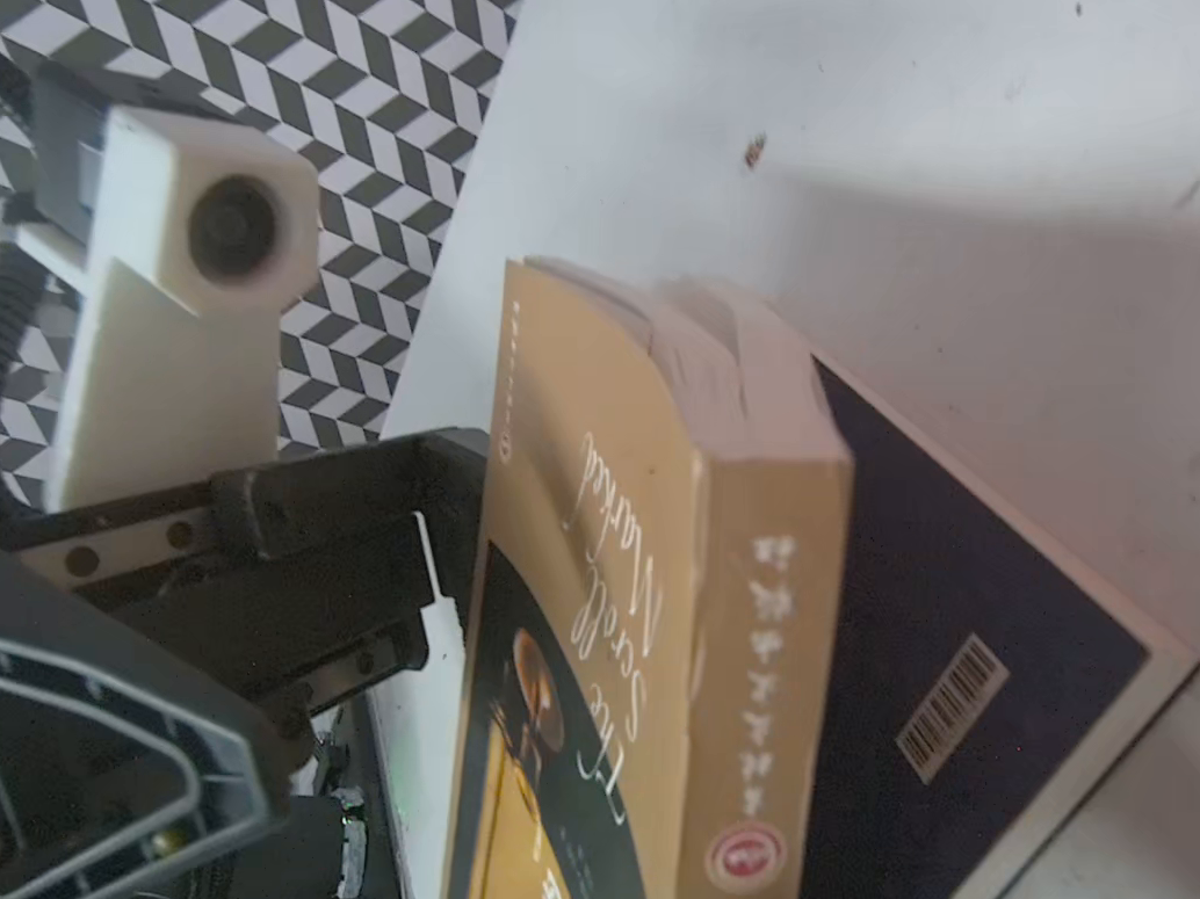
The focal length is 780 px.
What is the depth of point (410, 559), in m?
0.209
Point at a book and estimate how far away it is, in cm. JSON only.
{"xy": [580, 827], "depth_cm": 11.6}
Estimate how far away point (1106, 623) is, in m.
0.126
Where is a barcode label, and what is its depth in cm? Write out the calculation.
Position in the image: (959, 696)
Endpoints: (911, 764), (991, 652)
Size in the image = √((991 - 911)² + (764 - 652)²) = 138 px
Real size ≈ 2.5 cm
Distance = focal length · real size / size in the image = 780 · 2.5 / 138 = 14.1 cm
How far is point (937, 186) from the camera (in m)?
0.179
